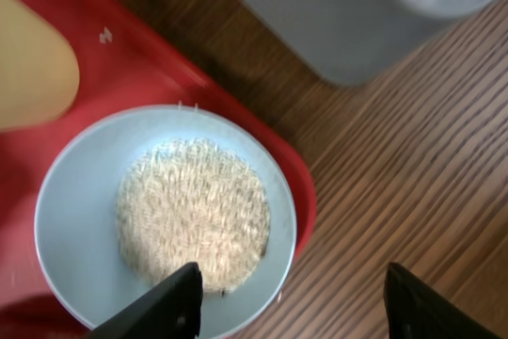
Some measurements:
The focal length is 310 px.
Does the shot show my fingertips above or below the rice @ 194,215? below
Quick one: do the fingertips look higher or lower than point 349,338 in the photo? higher
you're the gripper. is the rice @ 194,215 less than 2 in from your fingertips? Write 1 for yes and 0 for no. 0
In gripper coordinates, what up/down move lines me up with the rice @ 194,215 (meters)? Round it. down by 0.03
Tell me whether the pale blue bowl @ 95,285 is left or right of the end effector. left
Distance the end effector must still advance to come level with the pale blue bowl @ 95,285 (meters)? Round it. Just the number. 0.04
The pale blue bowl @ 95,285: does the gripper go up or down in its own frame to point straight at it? down
